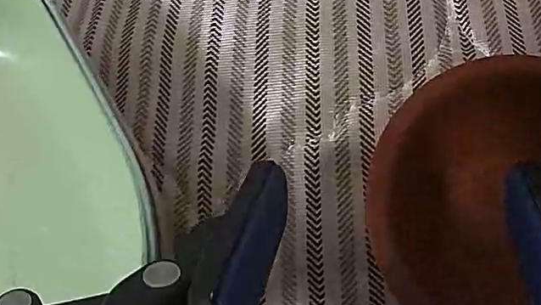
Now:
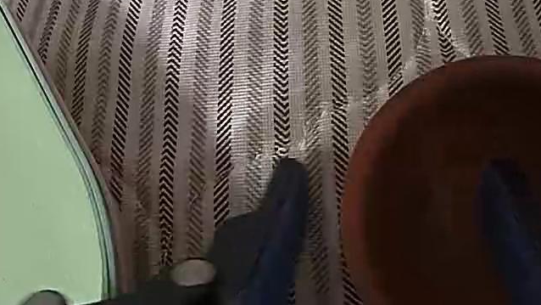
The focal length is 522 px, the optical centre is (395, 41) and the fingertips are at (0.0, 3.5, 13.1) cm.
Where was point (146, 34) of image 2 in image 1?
[186, 33]
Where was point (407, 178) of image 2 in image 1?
[428, 168]
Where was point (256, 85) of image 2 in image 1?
[289, 81]
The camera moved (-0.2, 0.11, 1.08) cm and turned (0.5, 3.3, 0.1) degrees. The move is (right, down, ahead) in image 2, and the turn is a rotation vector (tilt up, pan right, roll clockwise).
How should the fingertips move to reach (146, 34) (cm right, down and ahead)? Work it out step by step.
Same point in image 1: (186, 33)
Lens distortion: too large to triangulate
Depth by eye ~ 14.6 cm
Right of the camera ~ -7.6 cm
Down from the camera ~ -0.2 cm
From the fingertips = (right, down, depth) - fingertips = (-7.6, -0.2, 14.6) - (0.0, 3.5, 13.1) = (-7.6, -3.7, 1.5) cm
Between the fingers? no
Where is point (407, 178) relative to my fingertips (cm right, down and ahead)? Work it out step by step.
Same point in image 1: (428, 168)
Lens distortion: small
Without the rotation = (428, 168) rotated by (-0.5, -3.3, -0.1) degrees = (398, 173)
Shift in x = 398 - 407 = -9 px, too small to triangulate
Depth by eye ~ 10.9 cm
Right of the camera = (x - centre x) * depth / focal length = (407 - 395) * 10.9 / 522 = 0.3 cm
Down from the camera = (y - centre y) * depth / focal length = (178 - 41) * 10.9 / 522 = 2.9 cm
From the fingertips = (right, down, depth) - fingertips = (0.3, 2.9, 10.9) - (0.0, 3.5, 13.1) = (0.3, -0.6, -2.2) cm
Between the fingers? maybe
